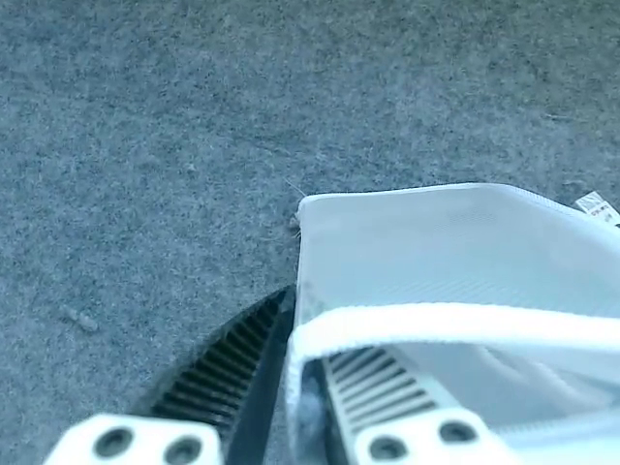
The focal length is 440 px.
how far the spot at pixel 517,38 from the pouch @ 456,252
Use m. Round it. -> 0.15 m
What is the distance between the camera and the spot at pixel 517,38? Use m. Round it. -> 0.29 m
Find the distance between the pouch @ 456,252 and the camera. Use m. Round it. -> 0.27 m
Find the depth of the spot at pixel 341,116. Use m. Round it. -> 0.29 m
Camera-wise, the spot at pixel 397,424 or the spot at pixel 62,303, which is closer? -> the spot at pixel 397,424
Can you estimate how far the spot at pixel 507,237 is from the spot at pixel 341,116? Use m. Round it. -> 0.13 m
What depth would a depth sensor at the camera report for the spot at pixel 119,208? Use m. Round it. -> 0.28 m
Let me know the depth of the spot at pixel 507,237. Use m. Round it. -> 0.27 m
